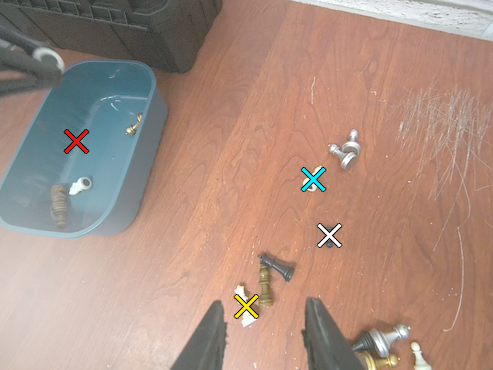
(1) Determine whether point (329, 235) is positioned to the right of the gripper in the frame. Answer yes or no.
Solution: yes
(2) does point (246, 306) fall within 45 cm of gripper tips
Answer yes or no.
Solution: yes
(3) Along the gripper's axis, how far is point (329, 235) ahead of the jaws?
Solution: 17.0 cm
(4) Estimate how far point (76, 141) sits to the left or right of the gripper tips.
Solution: 31.1 cm to the left
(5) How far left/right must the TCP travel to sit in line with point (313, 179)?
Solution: 5.8 cm to the right
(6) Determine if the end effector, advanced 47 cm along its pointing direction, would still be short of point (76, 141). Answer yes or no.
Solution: no
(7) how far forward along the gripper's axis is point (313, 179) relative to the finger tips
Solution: 22.0 cm
